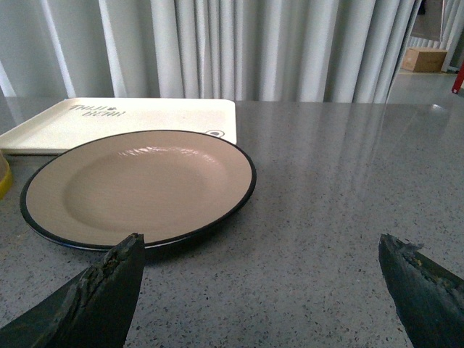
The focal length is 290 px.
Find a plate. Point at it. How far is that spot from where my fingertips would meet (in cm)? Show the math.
Where the fingertips would meet: at (255, 242), depth ≈ 10.0 cm
Plate: at (137, 185), depth ≈ 33.4 cm
Ahead = object depth − fingertip depth = 33.4 − 10.0 = 23.4 cm
Right of the fingertips ≈ -11.8 cm
Down from the fingertips ≈ -1.4 cm
Straight-line distance = √(ahead² + right² + down²) = √(23.4² + (-11.8)² + (-1.4)²) = 26.2 cm
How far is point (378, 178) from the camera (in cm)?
39.2
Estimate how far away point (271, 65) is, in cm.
67.5
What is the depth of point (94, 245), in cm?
20.6
